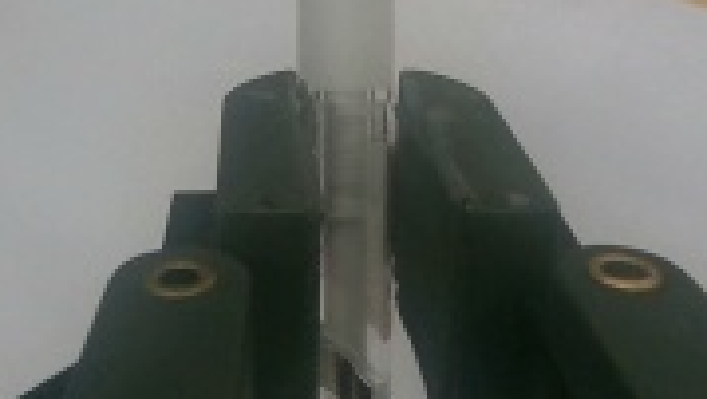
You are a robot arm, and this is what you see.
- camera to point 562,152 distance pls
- 26.3 cm from the camera.
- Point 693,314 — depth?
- The depth is 7.1 cm.
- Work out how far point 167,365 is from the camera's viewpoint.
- The depth is 6.4 cm.
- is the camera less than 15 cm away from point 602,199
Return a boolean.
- false
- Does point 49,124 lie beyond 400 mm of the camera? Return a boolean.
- false
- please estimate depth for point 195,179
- I'd say 26.8 cm.
